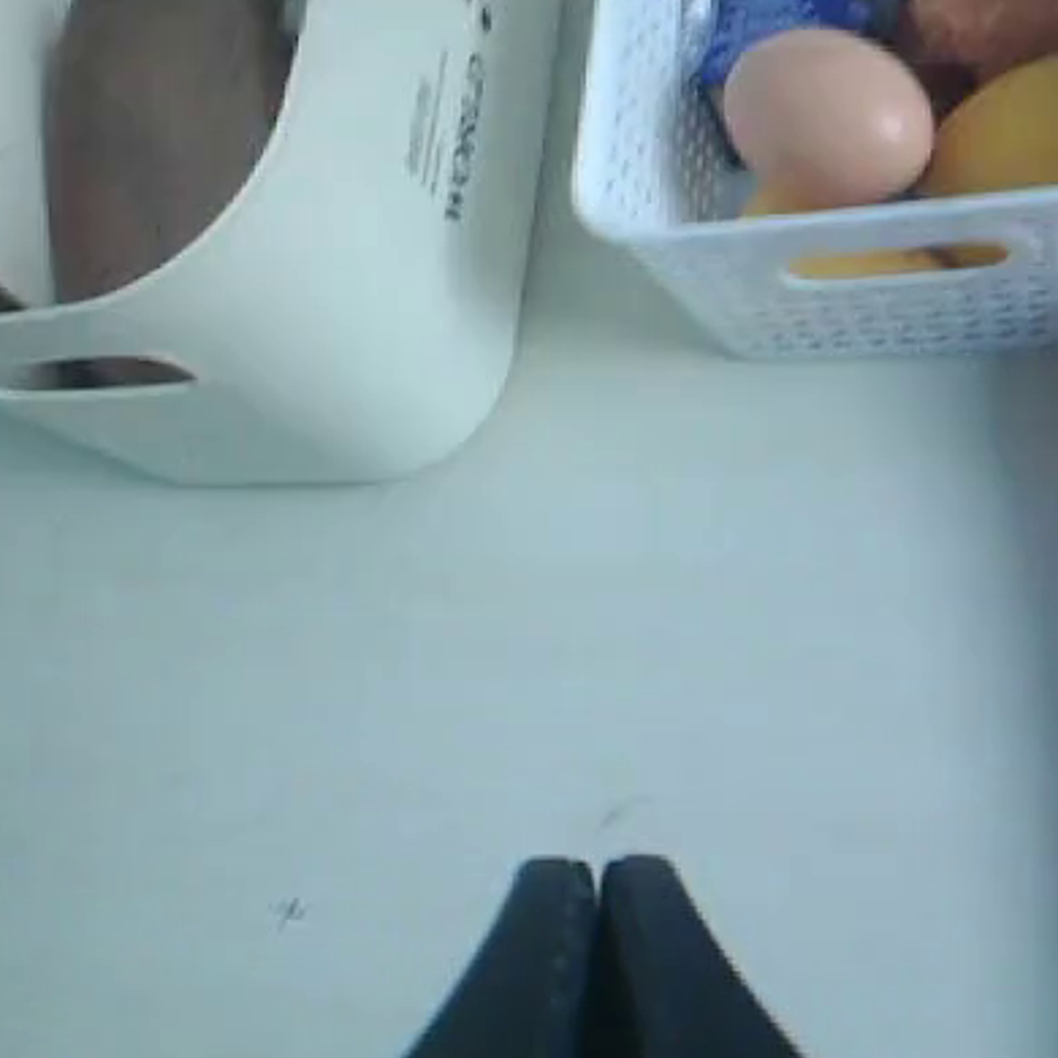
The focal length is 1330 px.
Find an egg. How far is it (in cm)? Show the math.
Location: (826, 115)
Endpoints: (740, 60), (918, 175)
Size in pixels = sqrt((918 - 740)^2 + (175 - 60)^2) = 212 px
Physical size ≈ 5.4 cm
Distance from the camera = focal length * physical size / size in pixels = 1330 * 5.4 / 212 = 33.9 cm
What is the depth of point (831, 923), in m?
0.346
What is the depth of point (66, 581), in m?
0.477
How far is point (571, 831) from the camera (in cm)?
38.1
